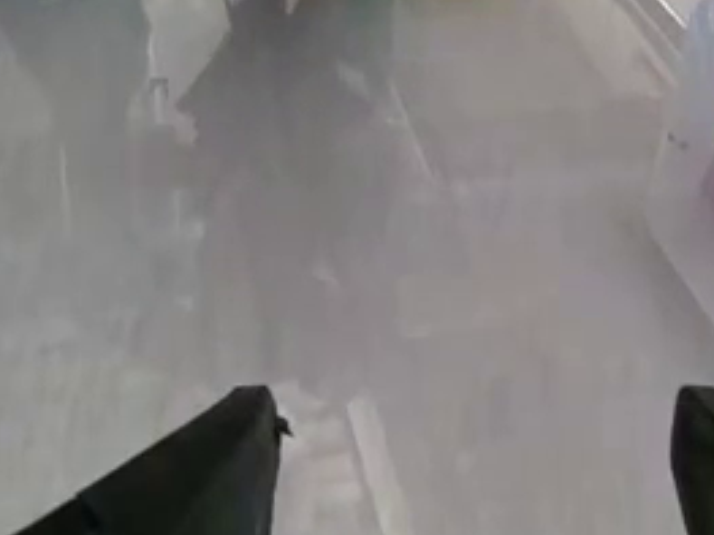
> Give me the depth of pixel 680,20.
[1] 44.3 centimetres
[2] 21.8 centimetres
[1]
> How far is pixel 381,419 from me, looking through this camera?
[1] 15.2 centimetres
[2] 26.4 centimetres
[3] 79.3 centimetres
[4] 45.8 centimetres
[2]
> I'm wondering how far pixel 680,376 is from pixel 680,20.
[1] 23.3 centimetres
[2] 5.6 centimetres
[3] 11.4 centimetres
[1]
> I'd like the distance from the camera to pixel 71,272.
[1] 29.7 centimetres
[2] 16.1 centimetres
[1]
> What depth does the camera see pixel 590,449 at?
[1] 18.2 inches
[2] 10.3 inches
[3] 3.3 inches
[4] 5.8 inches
[2]
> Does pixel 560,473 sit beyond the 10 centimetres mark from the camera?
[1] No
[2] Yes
[2]
